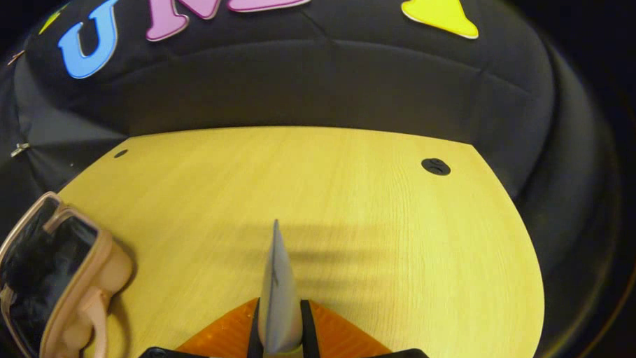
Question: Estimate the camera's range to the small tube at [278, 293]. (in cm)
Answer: ~9.8 cm

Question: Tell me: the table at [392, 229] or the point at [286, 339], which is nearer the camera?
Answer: the point at [286, 339]

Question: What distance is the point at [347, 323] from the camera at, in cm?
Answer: ~9.7 cm

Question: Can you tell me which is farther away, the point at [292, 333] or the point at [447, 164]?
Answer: the point at [447, 164]

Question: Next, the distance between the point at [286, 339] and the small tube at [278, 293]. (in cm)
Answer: ~2.8 cm

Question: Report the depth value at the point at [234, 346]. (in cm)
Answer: ~6.6 cm

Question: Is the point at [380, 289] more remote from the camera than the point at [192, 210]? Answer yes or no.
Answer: no

